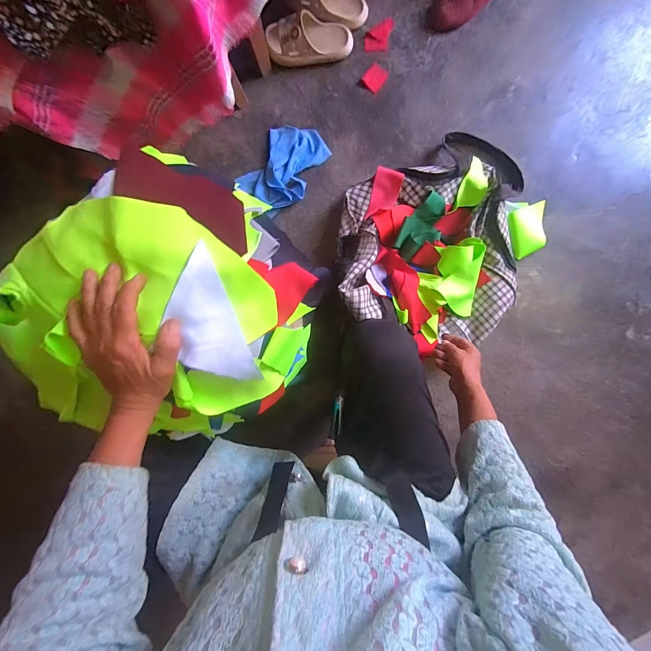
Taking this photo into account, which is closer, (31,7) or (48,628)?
(48,628)

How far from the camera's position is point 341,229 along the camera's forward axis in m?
0.76

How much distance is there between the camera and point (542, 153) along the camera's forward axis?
800 mm

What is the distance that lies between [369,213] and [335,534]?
0.68 metres

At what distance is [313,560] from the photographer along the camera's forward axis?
26.3 cm

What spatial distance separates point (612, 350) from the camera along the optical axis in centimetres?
80.5

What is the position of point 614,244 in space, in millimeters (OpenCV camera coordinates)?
(735, -207, 798)

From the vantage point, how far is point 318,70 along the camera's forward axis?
80.9cm

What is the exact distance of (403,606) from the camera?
21.3 centimetres

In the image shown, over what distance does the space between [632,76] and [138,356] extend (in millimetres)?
1249

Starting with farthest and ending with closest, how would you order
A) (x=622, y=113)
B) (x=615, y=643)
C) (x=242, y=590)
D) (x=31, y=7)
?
(x=622, y=113) > (x=31, y=7) > (x=242, y=590) > (x=615, y=643)

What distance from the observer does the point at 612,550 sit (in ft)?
2.60

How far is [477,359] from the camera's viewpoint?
0.55 meters

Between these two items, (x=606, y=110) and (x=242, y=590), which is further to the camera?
(x=606, y=110)

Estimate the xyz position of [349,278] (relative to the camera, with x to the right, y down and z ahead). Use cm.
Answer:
(5.1, -10.2, 67.3)

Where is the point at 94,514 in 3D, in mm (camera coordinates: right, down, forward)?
(-217, 177, 294)

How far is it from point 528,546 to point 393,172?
71.9 centimetres

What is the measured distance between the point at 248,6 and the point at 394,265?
0.55 metres

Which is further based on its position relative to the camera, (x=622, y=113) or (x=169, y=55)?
(x=622, y=113)

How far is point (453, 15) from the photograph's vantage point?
2.572 feet

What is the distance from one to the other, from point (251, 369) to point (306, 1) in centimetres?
95.4

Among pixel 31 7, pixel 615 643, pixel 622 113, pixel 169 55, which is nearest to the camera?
pixel 615 643

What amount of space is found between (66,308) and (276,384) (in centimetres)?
25.2
